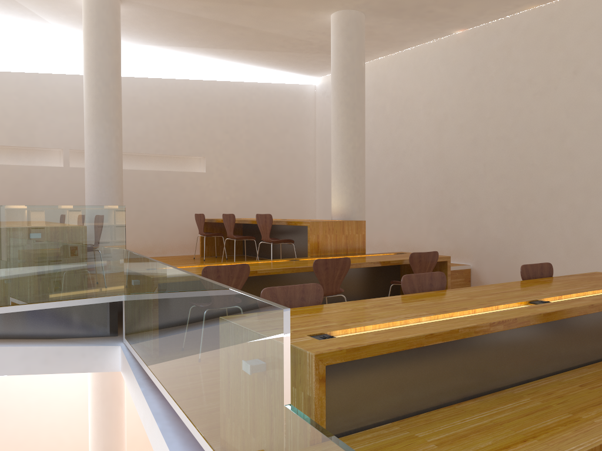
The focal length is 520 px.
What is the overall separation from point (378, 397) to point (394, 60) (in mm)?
7004

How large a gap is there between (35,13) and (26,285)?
437 centimetres

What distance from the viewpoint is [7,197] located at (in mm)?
7224

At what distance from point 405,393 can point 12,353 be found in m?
3.28

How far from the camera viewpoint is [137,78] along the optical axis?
814cm

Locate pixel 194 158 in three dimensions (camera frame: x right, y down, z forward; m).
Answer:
(-1.81, -1.15, 8.89)

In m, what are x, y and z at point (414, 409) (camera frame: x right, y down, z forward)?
(0.45, 0.72, 2.05)

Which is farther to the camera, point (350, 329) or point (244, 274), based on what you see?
point (244, 274)

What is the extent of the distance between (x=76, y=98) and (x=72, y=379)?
4148 millimetres

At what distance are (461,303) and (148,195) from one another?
648 centimetres

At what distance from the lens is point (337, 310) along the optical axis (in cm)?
255

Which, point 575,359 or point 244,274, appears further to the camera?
point 244,274

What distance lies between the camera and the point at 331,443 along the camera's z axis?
144 cm

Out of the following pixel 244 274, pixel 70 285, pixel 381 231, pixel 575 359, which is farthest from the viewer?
pixel 381 231

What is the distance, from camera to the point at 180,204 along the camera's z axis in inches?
337

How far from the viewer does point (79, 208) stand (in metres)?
4.28

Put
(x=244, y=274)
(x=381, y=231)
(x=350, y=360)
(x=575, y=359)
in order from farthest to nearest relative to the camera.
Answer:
(x=381, y=231) > (x=244, y=274) > (x=575, y=359) > (x=350, y=360)

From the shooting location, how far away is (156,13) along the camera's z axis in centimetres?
664

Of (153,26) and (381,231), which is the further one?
(381,231)

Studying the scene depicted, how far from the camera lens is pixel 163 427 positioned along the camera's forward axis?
3156mm

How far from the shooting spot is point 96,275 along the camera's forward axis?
4363mm

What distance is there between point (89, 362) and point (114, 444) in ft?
8.02

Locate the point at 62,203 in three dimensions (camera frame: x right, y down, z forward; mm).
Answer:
(-3473, -321, 7596)
